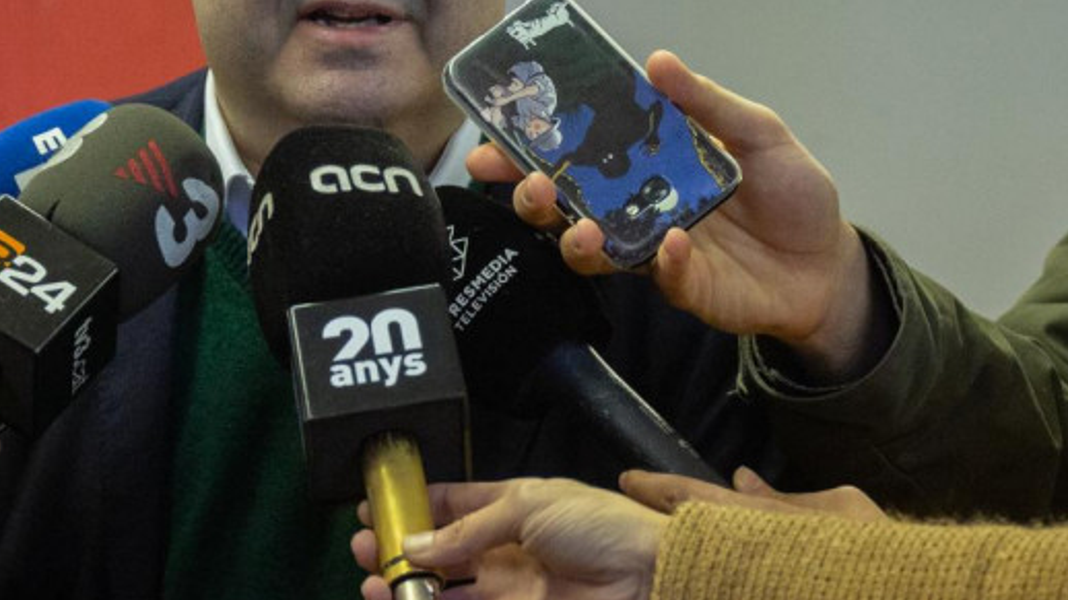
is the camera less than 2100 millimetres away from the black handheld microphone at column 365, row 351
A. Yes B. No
A
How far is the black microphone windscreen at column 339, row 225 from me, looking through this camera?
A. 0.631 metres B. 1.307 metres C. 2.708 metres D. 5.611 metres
B
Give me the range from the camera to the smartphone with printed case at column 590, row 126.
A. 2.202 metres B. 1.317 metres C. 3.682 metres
B
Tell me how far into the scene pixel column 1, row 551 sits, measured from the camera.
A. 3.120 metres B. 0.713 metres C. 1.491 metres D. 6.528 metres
C
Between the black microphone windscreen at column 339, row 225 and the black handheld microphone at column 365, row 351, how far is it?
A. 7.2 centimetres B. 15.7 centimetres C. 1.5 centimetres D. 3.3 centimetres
A
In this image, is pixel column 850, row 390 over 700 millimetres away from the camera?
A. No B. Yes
B
